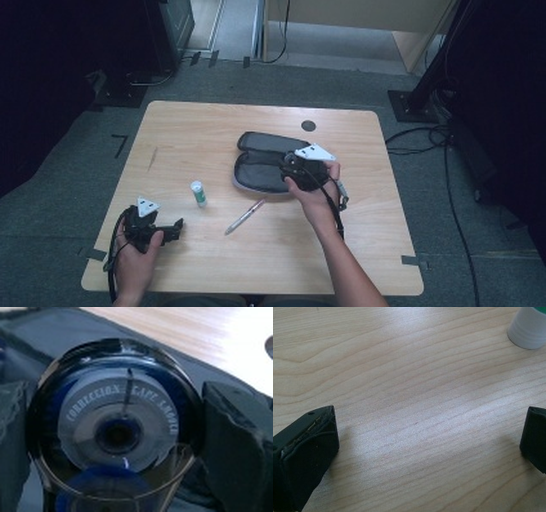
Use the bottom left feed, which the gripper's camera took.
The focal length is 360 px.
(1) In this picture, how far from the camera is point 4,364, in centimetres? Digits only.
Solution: 24
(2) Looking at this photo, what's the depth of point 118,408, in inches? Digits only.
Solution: 4
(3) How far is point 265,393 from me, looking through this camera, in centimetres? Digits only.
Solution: 29
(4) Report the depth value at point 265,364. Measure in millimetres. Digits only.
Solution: 312
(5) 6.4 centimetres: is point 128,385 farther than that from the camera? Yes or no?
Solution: yes
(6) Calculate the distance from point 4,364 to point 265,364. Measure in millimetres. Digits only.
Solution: 210
